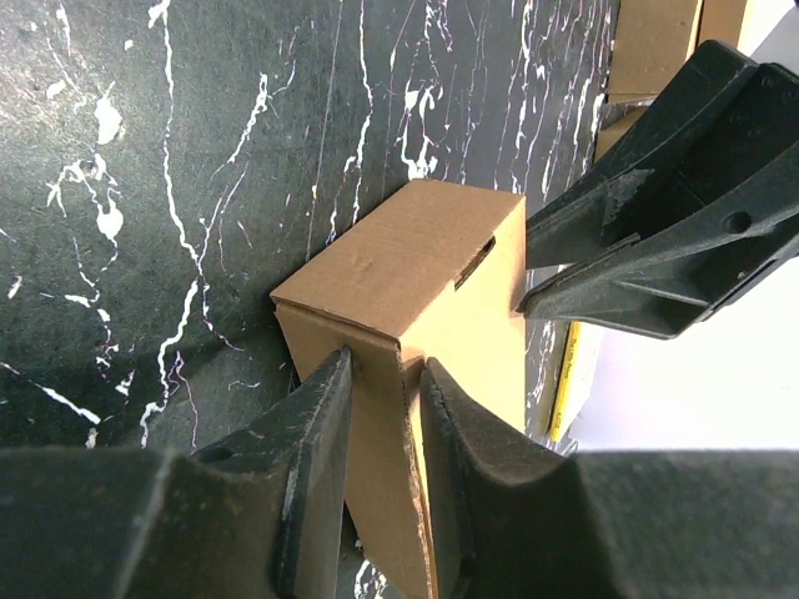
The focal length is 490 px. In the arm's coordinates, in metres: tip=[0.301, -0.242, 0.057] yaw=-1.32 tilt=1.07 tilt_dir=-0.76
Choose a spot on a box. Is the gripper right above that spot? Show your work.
Box: pixel (422, 281)
Going straight down, the gripper lands at: (303, 338)
Error right in the image ≈ 0.015 m
Error up in the image ≈ 0.023 m
Image right, in the arm's axes = (cos(yaw), sin(yaw)) = (cos(-1.32), sin(-1.32)) = (0.248, -0.969)
Image up, in the arm's axes = (-sin(yaw), cos(yaw)) = (0.969, 0.248)
Move = error right × image right + error up × image up = 0.015 × (0.248, -0.969) + 0.023 × (0.969, 0.248) = (0.026, -0.009) m
New position = tip + move = (0.301, -0.242) + (0.026, -0.009) = (0.327, -0.251) m
Distance to move = √(0.026² + (-0.009)²) = 0.028 m
Lined up (within 0.02 m)? 0.028 ≥ 0.02, so no
